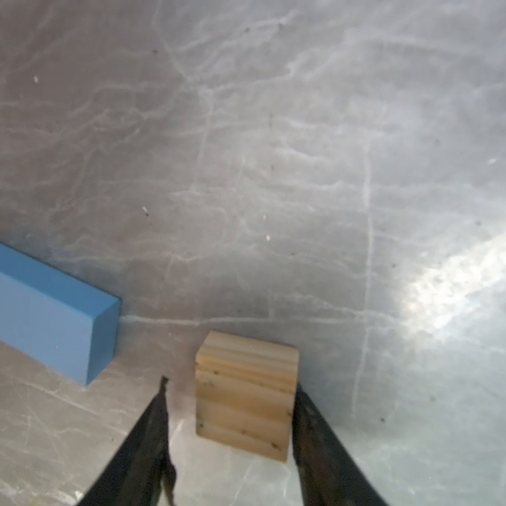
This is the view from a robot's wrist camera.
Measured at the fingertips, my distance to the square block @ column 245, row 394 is 1.5 centimeters.
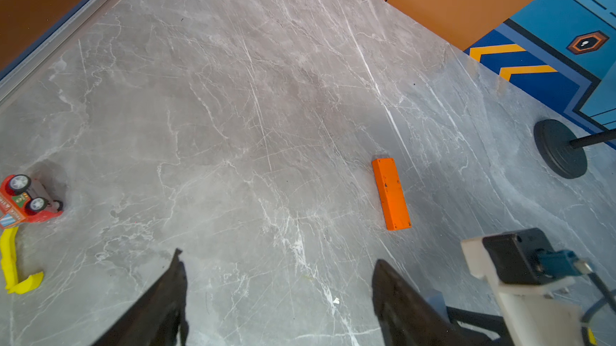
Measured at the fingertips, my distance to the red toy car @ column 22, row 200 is 24.0 centimeters.
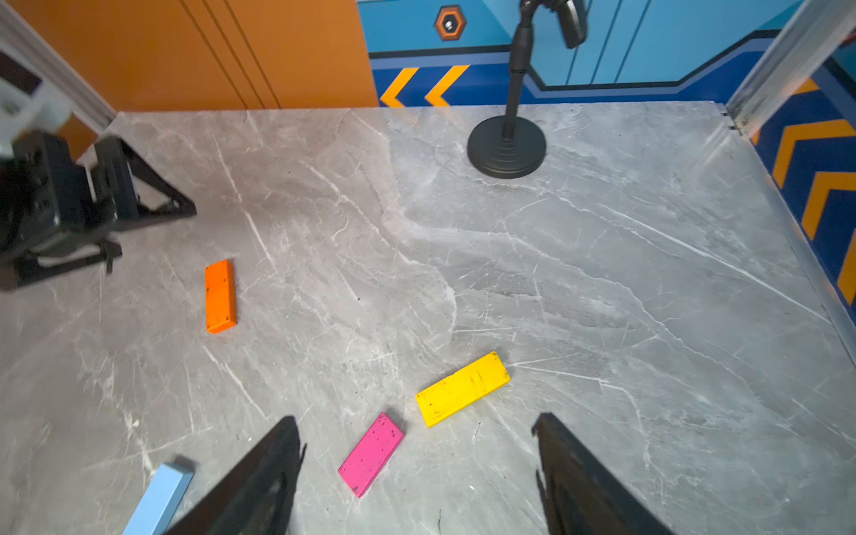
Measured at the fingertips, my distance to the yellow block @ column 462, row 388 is 21.0 centimeters.
